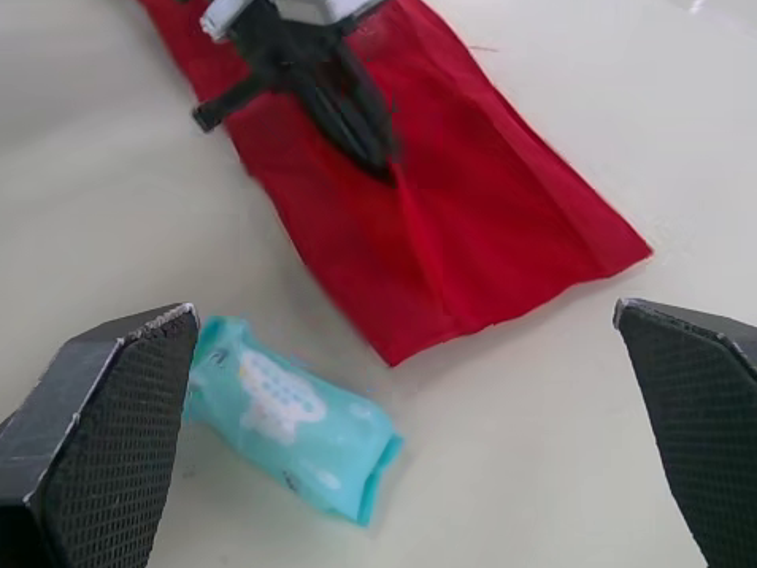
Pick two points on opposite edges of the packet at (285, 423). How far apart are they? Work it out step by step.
Real size: about 4.1 cm
Edge pixels: (259, 467), (315, 377)
Apparent size = sqrt((315 - 259)^2 + (467 - 377)^2) = 106 px
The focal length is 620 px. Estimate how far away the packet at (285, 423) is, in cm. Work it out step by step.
Depth = focal length * real size / apparent size = 620 * 4.1 / 106 = 24.0 cm
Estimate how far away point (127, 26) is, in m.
0.377
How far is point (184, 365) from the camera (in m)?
0.096
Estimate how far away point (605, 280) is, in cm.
33.3
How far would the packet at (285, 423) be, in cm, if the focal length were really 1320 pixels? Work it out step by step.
Depth = focal length * real size / apparent size = 1320 * 4.1 / 106 = 51.1 cm
